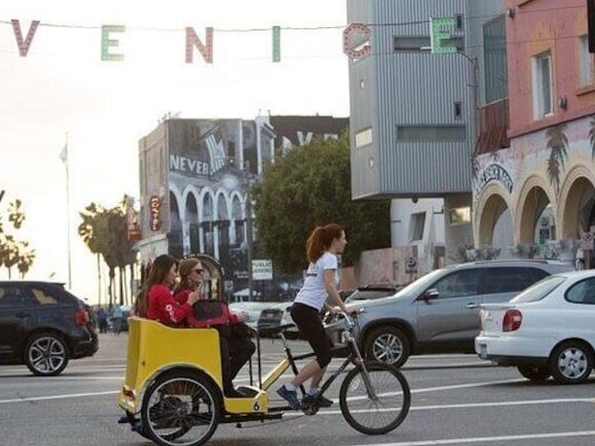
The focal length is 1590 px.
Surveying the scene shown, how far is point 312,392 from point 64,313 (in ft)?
46.6

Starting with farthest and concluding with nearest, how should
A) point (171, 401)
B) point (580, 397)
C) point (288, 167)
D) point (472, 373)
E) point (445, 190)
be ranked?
point (288, 167) > point (445, 190) > point (472, 373) > point (580, 397) > point (171, 401)

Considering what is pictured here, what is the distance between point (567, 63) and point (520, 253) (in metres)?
6.76

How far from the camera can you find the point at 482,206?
5033cm

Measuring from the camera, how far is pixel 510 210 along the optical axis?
1862 inches

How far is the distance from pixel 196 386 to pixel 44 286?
1452cm

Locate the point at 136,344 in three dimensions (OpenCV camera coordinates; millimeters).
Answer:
(-1464, 1111, 14533)

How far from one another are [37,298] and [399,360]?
648 centimetres

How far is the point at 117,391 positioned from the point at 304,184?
56219mm

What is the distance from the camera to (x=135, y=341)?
47.9ft

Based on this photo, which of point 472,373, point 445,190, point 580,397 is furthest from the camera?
point 445,190

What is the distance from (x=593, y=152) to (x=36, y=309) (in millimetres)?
17961

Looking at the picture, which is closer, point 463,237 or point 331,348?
point 331,348

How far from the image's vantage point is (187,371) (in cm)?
1402

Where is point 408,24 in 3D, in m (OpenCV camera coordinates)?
(4.01, -7.15, 57.22)

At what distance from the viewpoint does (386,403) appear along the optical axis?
48.3ft

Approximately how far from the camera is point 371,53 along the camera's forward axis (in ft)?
189

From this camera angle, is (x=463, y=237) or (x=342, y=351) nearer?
(x=342, y=351)

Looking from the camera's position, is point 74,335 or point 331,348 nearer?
point 331,348

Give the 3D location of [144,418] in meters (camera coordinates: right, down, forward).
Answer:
(-1.33, 1.70, 13.90)

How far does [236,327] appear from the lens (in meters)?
14.6

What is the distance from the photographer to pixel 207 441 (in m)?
14.5

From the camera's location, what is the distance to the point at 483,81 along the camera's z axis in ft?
183
